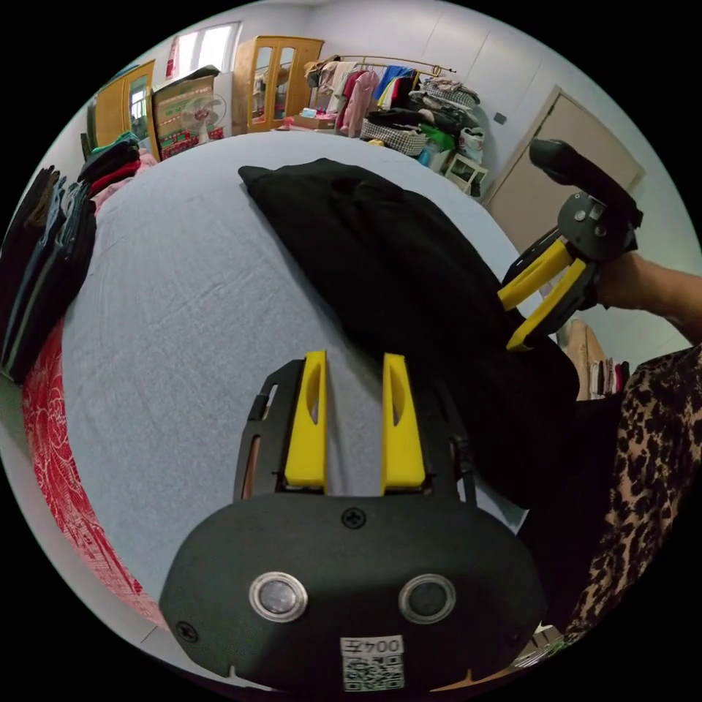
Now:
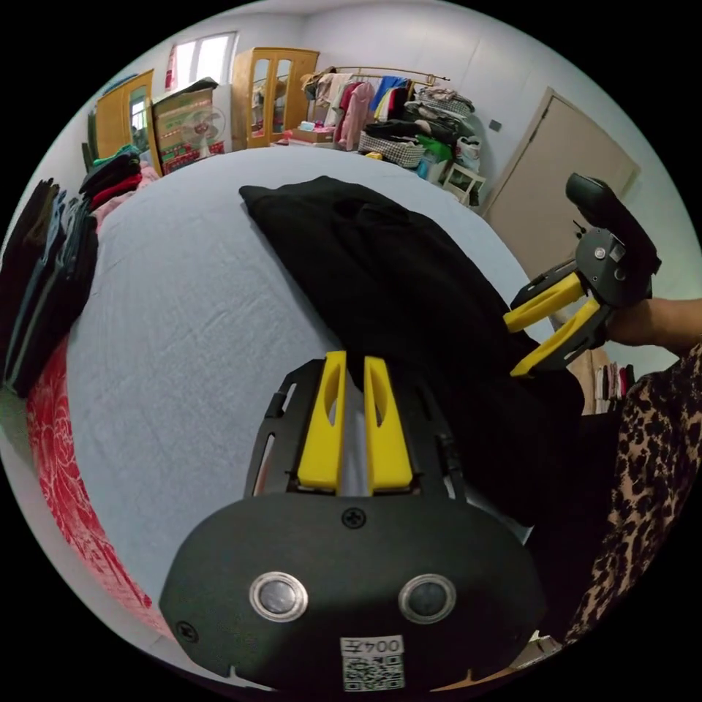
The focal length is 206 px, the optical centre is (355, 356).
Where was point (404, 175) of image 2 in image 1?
[405, 161]
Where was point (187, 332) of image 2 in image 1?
[182, 304]
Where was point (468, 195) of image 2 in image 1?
[470, 185]
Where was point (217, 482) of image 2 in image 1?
[206, 453]
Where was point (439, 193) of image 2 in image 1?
[439, 178]
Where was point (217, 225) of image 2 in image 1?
[215, 204]
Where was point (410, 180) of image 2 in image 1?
[410, 166]
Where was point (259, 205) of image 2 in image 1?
[258, 184]
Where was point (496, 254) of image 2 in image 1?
[495, 240]
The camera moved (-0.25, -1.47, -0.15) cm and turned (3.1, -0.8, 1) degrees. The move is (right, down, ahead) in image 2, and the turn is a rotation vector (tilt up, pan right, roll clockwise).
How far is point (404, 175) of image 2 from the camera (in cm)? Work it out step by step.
Same point in image 1: (405, 161)
Lens distortion: too large to triangulate
Depth: about 44.0 cm
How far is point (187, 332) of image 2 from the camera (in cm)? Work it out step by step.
Same point in image 1: (182, 304)
Lens distortion: too large to triangulate
Depth: about 15.1 cm
